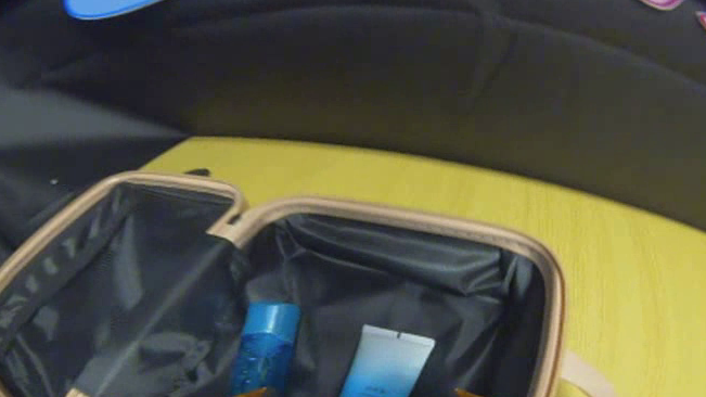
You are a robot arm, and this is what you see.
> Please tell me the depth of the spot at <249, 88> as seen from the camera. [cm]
35.0 cm
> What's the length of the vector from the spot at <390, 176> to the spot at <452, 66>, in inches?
5.6 in
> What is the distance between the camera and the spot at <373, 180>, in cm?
34.7 cm
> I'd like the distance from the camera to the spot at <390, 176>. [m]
0.351 m
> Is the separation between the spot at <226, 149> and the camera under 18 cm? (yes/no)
No
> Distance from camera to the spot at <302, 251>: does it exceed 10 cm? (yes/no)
Yes
